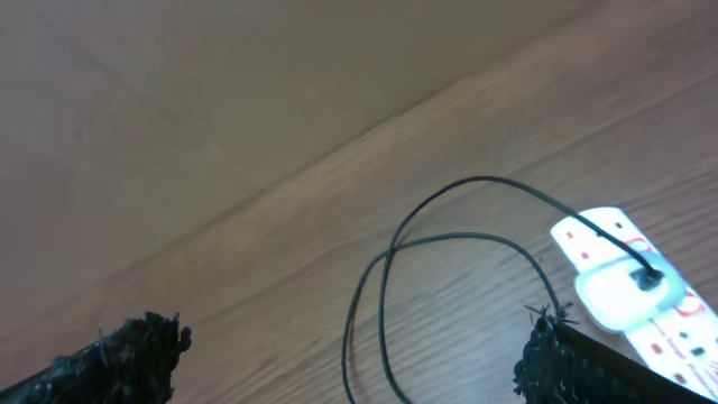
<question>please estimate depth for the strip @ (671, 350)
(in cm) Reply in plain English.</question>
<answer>The depth is 27.9 cm.</answer>
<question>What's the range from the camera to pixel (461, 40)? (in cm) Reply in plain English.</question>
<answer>That's 46.9 cm.</answer>
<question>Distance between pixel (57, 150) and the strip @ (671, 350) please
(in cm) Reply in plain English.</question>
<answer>Close to 65.9 cm.</answer>
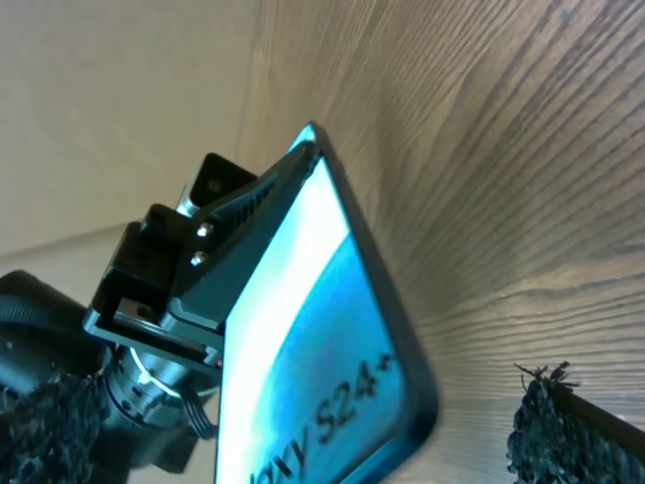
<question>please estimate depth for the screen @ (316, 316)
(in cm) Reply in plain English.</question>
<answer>The depth is 10.1 cm.</answer>
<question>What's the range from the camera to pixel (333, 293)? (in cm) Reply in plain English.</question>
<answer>That's 9.9 cm.</answer>
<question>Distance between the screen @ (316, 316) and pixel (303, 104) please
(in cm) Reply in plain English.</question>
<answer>Close to 38.2 cm.</answer>
